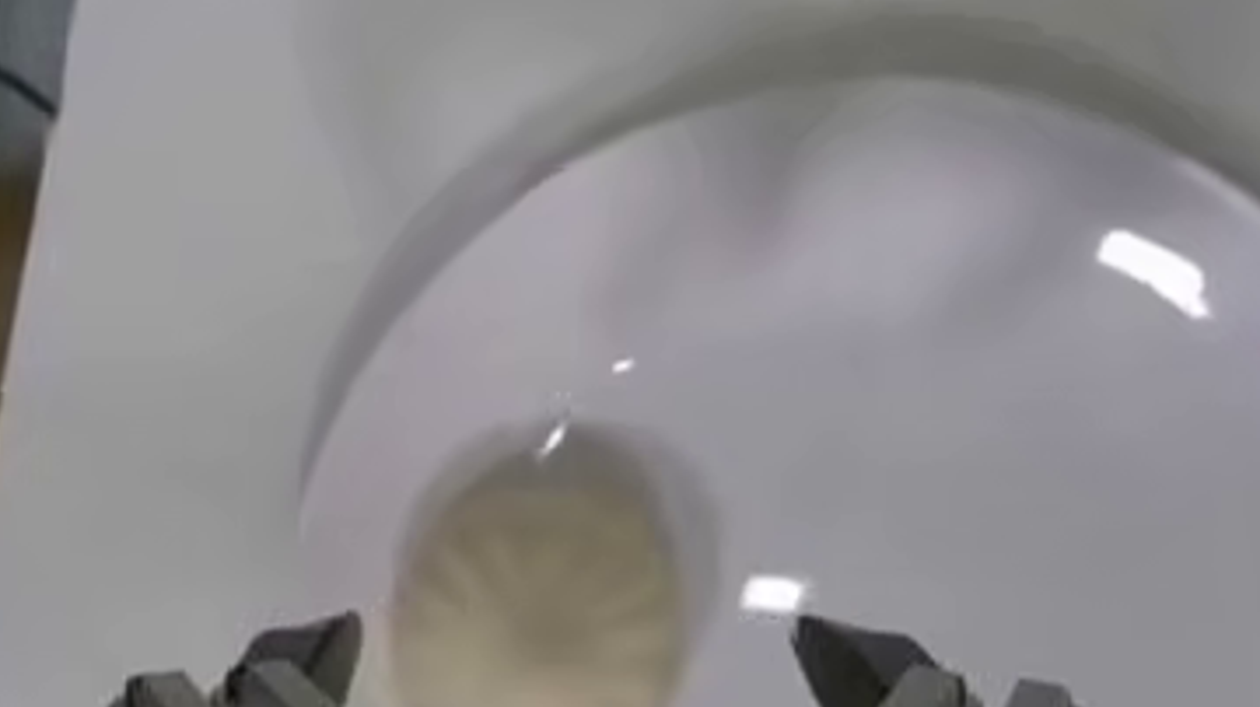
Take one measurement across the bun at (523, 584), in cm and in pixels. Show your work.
Real span ≈ 7.4 cm
Edges: (393, 584), (680, 584)
Span in pixels = 680 - 393 = 287 px
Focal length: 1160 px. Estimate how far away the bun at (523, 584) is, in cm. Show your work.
Depth = focal length · real span / span in pixels = 1160 · 7.4 / 287 = 29.9 cm
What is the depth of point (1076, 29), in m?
0.31
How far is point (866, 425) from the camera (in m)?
0.32
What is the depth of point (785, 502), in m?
0.32
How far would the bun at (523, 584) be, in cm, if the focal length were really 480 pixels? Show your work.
Depth = focal length · real span / span in pixels = 480 · 7.4 / 287 = 12.4 cm
